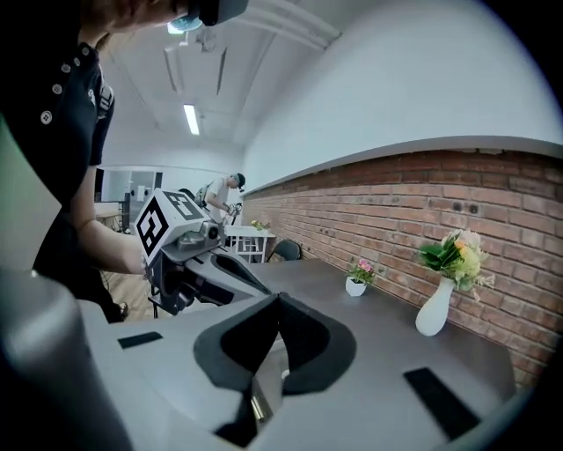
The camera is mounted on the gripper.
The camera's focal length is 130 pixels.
Depth estimate for the spot at (197, 188), please. (Unit: m) Leave out the unit. 3.02
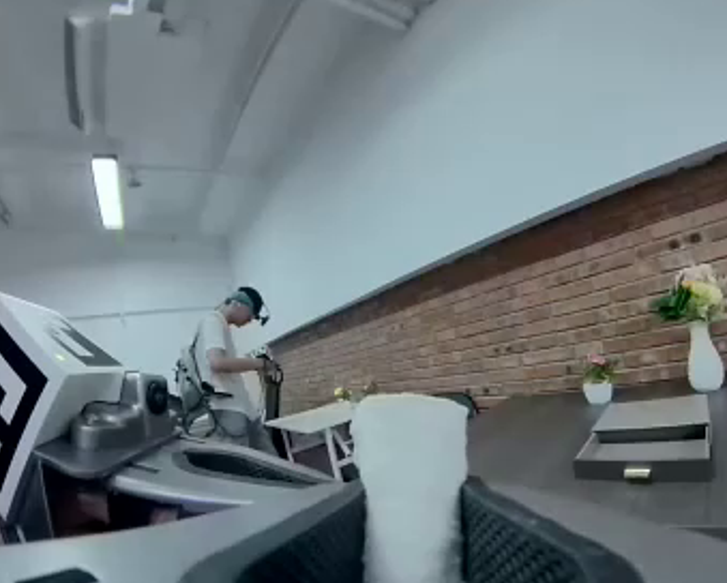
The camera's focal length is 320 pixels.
Depth estimate for the spot at (157, 491), please. (Unit: m) Leave out the unit. 0.10
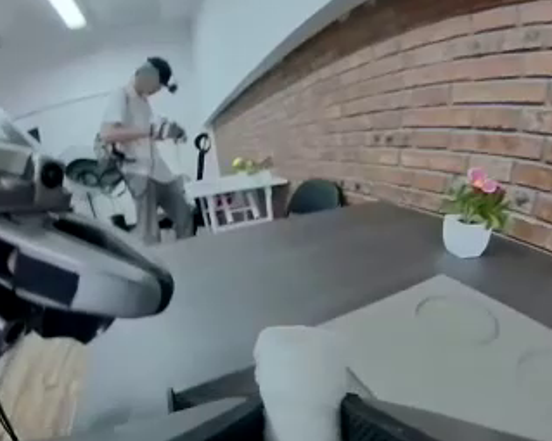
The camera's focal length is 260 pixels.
Depth estimate for the spot at (90, 239), please. (Unit: m) Leave out the unit. 0.16
